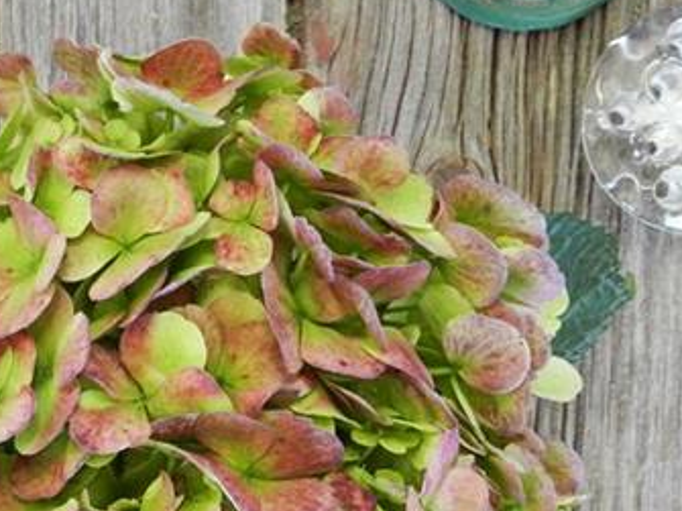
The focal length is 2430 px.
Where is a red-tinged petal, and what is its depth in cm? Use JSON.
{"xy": [55, 371], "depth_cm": 46.5}
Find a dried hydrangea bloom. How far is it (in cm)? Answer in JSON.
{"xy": [163, 507], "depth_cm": 46.3}
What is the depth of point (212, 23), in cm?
61.8
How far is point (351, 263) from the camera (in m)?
0.474
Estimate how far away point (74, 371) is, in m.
0.462
